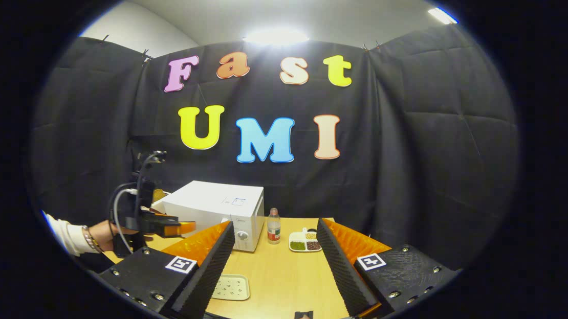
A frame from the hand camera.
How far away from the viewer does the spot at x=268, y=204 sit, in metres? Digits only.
1.006
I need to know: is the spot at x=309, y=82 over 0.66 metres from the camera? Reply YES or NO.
YES.
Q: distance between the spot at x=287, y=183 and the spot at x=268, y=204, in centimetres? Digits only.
20.0
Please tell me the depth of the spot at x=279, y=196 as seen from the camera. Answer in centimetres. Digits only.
100.0
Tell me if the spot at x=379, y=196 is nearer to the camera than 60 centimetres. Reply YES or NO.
NO.
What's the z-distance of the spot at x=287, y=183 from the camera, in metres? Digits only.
0.992
